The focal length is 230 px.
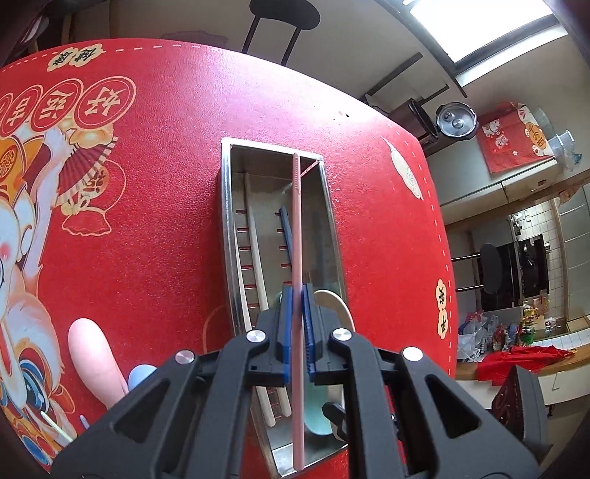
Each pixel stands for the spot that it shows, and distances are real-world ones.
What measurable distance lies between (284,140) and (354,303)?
0.652 feet

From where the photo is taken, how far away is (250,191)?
0.669 feet

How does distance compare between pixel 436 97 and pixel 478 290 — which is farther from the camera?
pixel 478 290

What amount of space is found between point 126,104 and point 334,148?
26.0 cm

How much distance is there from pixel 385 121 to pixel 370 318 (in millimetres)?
385

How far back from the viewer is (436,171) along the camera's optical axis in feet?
4.847

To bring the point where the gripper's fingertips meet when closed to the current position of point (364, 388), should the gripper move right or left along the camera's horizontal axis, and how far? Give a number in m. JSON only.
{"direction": "right", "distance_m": 0.019}

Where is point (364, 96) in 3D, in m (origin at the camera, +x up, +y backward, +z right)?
(0.834, -1.118, 0.413)

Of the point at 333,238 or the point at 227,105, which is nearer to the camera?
the point at 333,238

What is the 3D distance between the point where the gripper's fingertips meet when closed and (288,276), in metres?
0.072

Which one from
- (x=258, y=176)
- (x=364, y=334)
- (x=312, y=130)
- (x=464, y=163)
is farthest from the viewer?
(x=464, y=163)

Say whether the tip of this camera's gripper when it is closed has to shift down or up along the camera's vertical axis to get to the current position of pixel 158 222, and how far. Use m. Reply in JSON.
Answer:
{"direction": "up", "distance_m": 0.046}

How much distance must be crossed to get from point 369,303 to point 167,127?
0.943 ft

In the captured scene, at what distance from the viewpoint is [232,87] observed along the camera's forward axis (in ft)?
0.738

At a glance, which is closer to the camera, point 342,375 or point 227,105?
point 342,375

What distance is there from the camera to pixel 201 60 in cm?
21.0

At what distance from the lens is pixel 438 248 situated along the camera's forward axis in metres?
0.382

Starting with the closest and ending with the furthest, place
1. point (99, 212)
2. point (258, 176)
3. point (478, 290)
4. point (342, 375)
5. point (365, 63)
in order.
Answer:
point (342, 375) → point (99, 212) → point (258, 176) → point (365, 63) → point (478, 290)

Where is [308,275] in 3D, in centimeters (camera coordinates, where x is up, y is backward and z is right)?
(-3.7, -21.3, 1.3)

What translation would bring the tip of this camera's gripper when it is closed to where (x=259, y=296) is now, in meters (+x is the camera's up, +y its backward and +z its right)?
(-0.015, -0.052, -0.029)

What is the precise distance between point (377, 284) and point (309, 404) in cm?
16.3

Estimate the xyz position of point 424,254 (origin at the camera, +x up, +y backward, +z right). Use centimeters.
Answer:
(-3.0, -34.5, 22.3)

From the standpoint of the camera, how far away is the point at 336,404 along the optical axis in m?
0.134

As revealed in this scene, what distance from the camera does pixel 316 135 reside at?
274 mm

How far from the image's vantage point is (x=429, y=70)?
859 millimetres

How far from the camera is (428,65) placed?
0.821m
